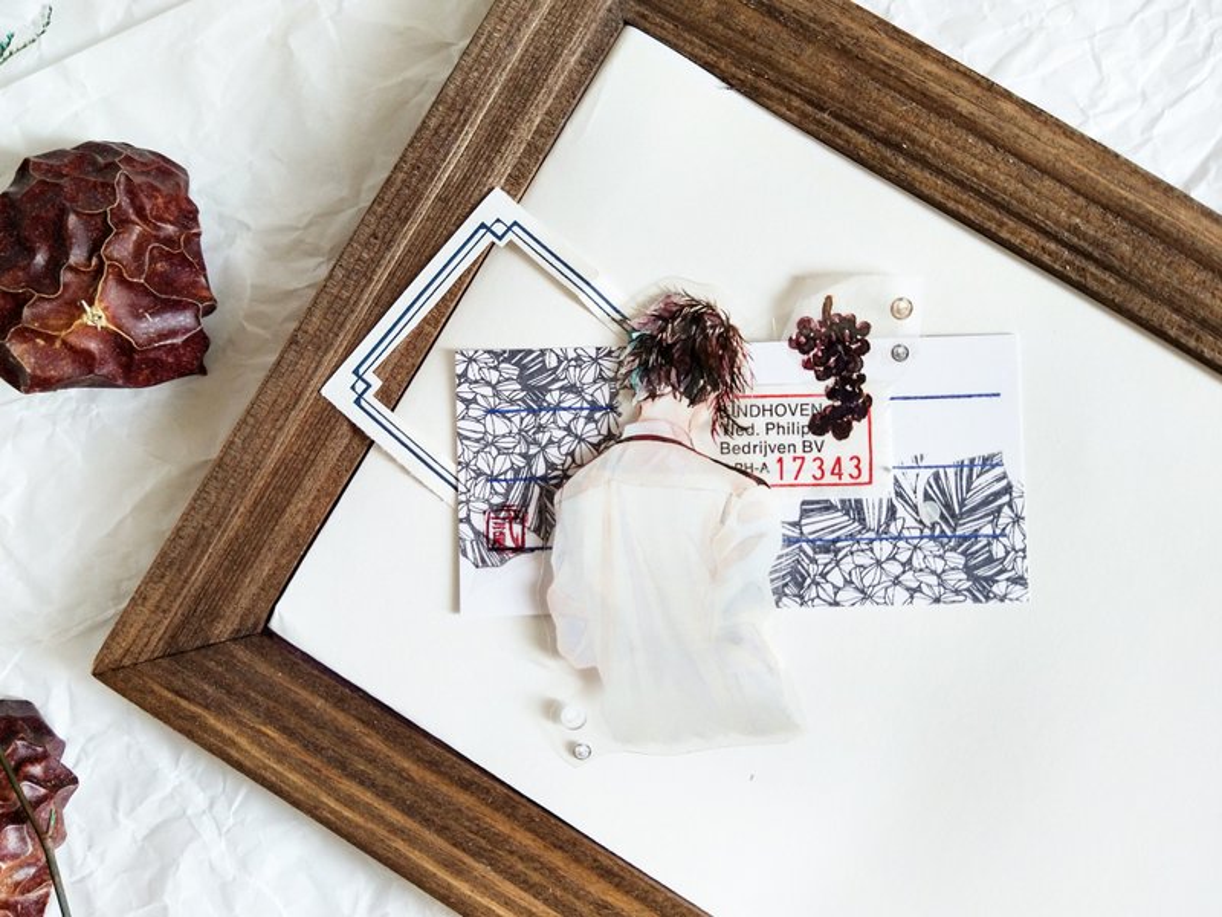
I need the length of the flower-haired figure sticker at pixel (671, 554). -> I'd guess 71 mm.
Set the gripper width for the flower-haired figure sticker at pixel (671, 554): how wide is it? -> Around 35 mm, I'd say.
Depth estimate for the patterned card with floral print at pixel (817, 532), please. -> Maybe 263 mm.
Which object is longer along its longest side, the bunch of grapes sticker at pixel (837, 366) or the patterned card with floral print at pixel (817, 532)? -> It'd be the patterned card with floral print.
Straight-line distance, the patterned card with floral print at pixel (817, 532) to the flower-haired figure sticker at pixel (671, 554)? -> Looks like 24 mm.
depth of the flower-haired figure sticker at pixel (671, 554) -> Approximately 259 mm.
